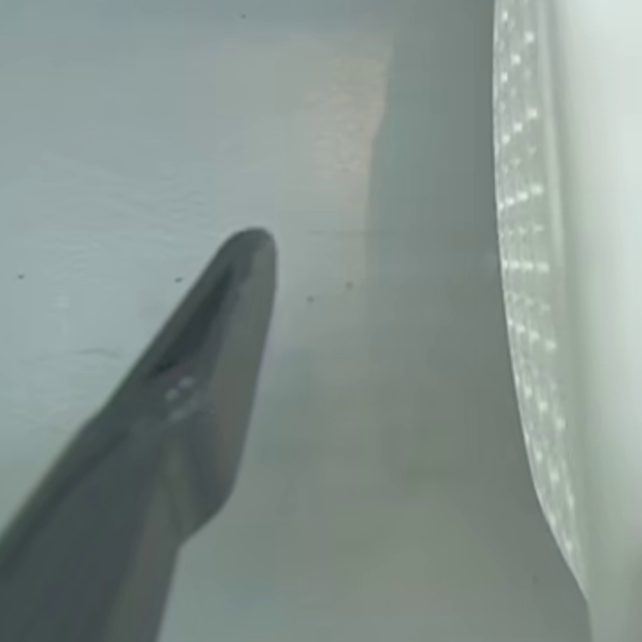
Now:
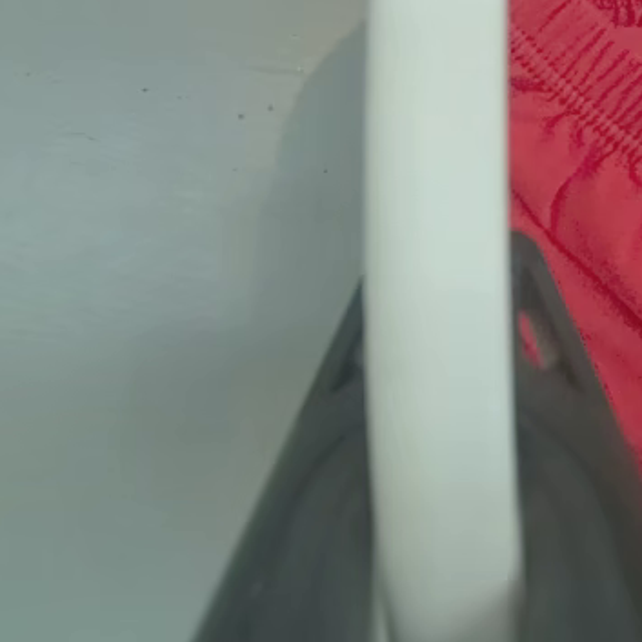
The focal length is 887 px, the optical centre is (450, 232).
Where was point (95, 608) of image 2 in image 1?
[187, 611]
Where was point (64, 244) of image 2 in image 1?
[158, 258]
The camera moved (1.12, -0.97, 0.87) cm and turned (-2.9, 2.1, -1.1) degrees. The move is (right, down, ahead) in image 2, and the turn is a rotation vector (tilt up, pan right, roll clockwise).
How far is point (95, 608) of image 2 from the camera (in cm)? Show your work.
Same point in image 1: (187, 611)
Lens distortion: small
Without the rotation = (187, 611) rotated by (2.9, -2.1, 1.1) degrees = (150, 558)
Parallax in x = 150 - 95 = 55 px
Pixels from centre = 150 - 450 = -300 px
Depth = (focal length * move right - pixels from centre * move ahead) / parallax = (887 * 1.12 - (-300) * 0.87) / 55 = (993.44 - (-261)) / 55 = 1254.44 / 55 = 22.8 cm
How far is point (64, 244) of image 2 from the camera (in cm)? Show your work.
Same point in image 1: (158, 258)
Lens distortion: small
Without the rotation = (158, 258) rotated by (2.9, -2.1, 1.1) degrees = (121, 207)
Parallax in x = 121 - 64 = 57 px
Pixels from centre = 121 - 450 = -329 px
Depth = (focal length * move right - pixels from centre * move ahead) / parallax = (887 * 1.12 - (-329) * 0.87) / 57 = (993.44 - (-286.23)) / 57 = 1279.67 / 57 = 22.5 cm
